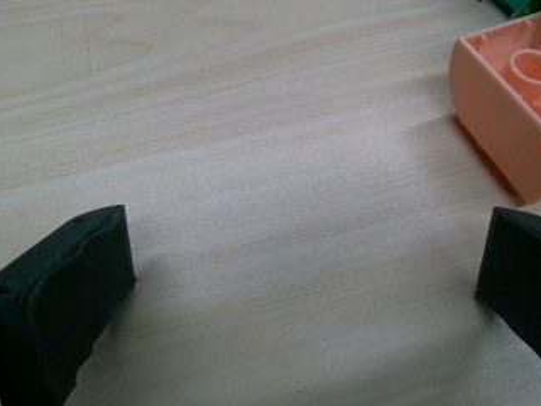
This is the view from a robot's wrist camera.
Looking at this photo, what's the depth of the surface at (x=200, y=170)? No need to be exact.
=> 11 centimeters
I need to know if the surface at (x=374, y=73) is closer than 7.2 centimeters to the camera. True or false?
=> false
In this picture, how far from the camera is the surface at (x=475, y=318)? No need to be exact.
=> 9 centimeters
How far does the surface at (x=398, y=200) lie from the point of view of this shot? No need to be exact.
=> 11 centimeters
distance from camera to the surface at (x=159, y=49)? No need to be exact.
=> 14 centimeters
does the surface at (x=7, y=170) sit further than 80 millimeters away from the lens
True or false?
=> true
